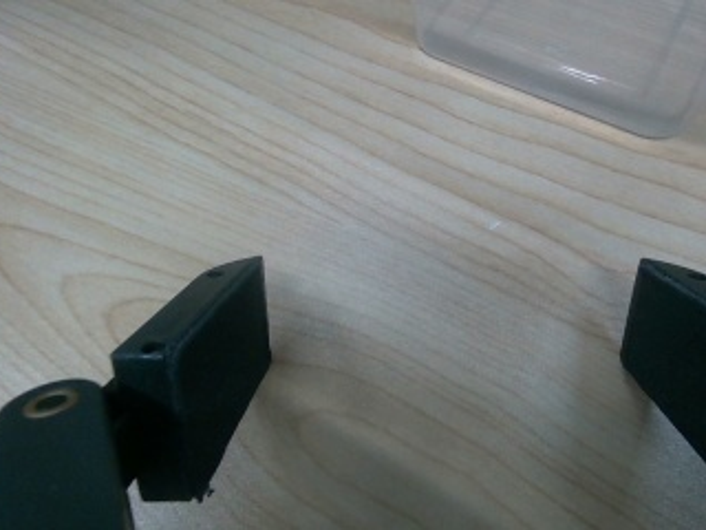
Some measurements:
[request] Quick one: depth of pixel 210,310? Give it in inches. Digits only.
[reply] 2.9
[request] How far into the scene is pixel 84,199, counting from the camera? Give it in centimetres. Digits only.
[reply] 13.7
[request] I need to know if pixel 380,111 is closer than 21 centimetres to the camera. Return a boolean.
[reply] true
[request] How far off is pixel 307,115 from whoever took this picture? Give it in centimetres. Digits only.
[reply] 14.3
